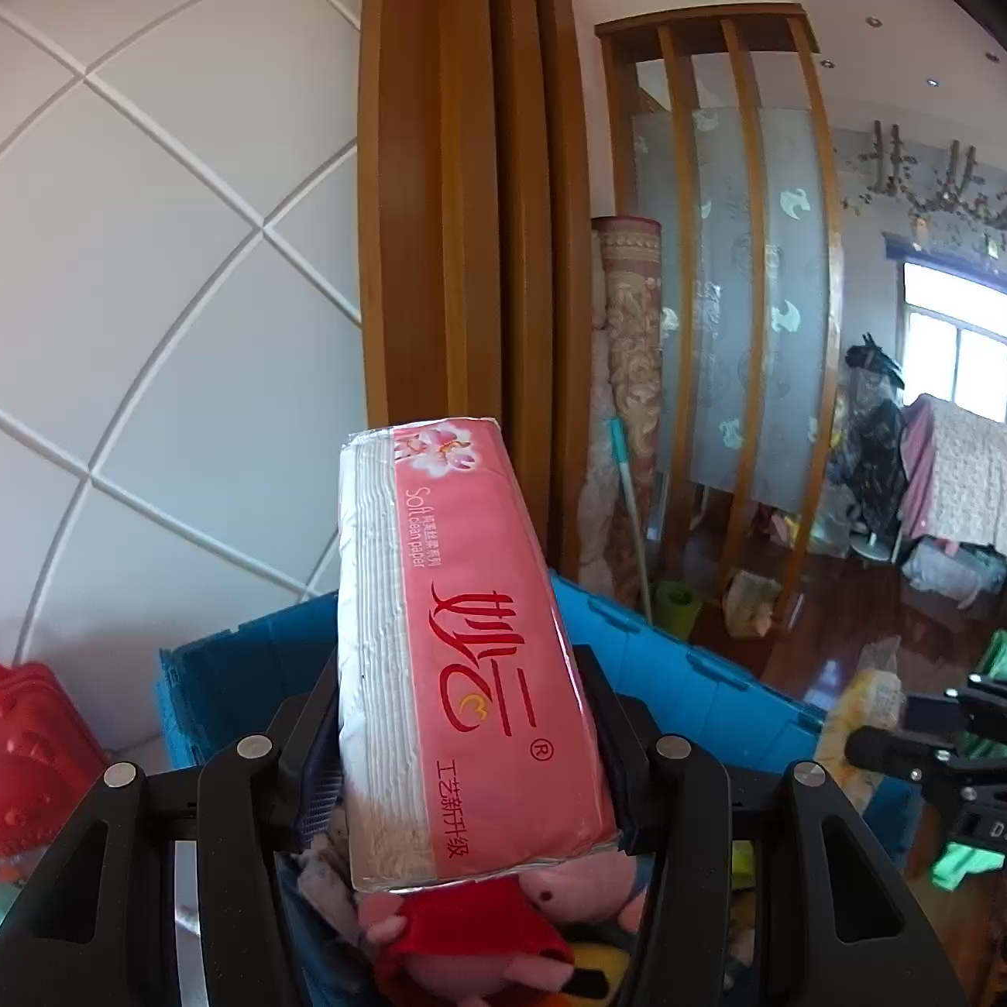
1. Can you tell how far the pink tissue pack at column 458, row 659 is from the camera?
Somewhere near 86 mm.
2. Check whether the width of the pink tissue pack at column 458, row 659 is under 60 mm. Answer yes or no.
yes
